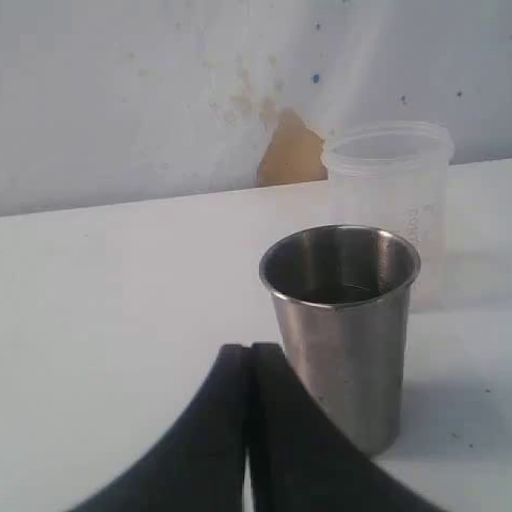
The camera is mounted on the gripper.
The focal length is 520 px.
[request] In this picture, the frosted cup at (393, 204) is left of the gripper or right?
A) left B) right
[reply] B
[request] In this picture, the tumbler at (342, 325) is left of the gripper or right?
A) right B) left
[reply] A
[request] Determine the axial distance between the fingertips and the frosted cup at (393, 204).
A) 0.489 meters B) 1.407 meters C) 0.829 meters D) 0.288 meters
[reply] D
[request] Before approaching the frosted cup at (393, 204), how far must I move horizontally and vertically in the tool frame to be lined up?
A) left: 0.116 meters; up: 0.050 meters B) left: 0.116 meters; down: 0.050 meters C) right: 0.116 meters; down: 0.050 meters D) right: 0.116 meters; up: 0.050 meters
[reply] C
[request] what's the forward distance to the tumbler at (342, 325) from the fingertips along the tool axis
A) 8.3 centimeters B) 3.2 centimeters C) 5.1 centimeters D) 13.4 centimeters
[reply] D
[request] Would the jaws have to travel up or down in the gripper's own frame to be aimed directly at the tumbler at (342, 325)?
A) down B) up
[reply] A
